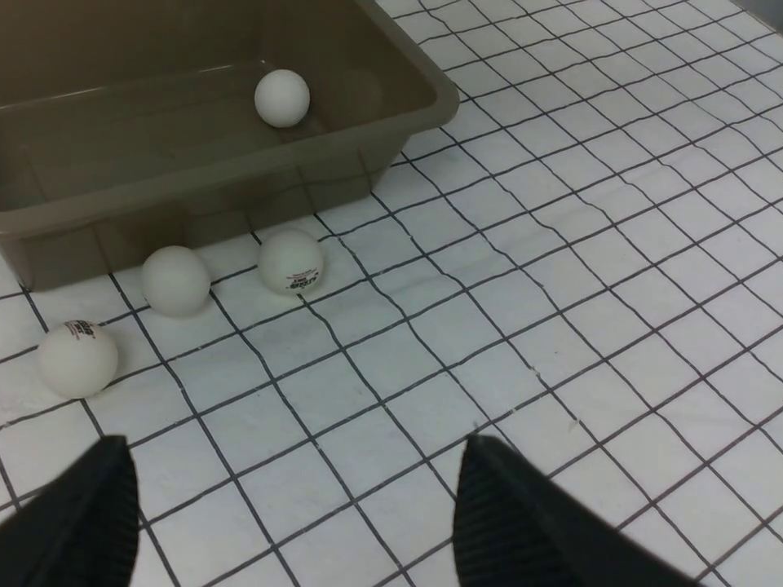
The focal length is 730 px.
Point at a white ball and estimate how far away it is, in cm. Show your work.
Location: (78, 353)
Edge pixels: (41, 377), (113, 341)
Apparent span = √((113 - 41)² + (377 - 341)²) = 80 px
True span ≈ 3.9 cm
Depth = focal length × true span / apparent span = 730 × 3.9 / 80 = 35.6 cm
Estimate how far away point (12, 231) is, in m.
0.33
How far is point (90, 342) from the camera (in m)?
0.36
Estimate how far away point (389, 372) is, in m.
0.42
